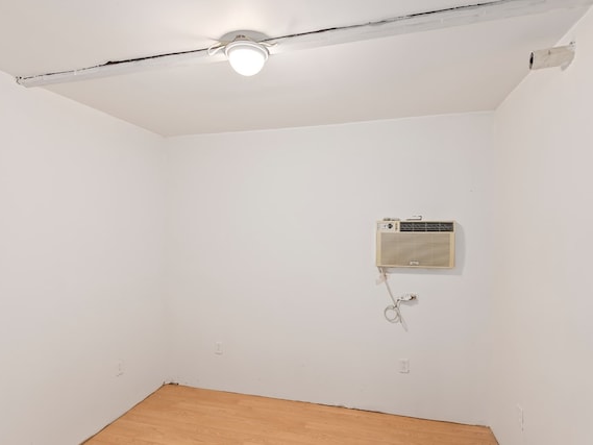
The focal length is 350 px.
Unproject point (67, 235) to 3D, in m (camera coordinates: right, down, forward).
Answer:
(-1.64, 0.09, 2.49)

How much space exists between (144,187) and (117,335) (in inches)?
52.2

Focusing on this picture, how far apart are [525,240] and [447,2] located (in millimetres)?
1453

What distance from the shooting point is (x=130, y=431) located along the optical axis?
107 inches

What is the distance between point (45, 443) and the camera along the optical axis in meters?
2.30

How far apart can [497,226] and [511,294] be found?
0.55 m

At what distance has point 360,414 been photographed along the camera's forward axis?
2.98 metres

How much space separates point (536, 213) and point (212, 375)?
3.06 metres

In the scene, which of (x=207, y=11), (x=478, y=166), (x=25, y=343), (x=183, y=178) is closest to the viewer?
(x=207, y=11)

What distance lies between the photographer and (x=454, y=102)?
2574 millimetres

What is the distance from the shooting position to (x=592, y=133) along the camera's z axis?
1.42m

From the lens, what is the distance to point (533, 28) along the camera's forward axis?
61.9 inches

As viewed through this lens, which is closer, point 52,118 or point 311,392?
point 52,118

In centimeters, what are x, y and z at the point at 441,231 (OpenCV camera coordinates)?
(115, 7, 279)

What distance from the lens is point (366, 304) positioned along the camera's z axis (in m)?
3.04

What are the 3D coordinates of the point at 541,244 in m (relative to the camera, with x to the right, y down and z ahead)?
(1.32, 0.12, 1.90)

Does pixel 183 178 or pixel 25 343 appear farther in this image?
pixel 183 178

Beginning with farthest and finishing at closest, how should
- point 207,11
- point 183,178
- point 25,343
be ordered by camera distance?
point 183,178 > point 25,343 > point 207,11

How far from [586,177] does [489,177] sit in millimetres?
1371

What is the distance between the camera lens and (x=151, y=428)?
9.06 ft

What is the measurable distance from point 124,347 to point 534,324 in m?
3.05

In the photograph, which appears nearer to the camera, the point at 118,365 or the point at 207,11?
the point at 207,11

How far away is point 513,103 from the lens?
91.7 inches
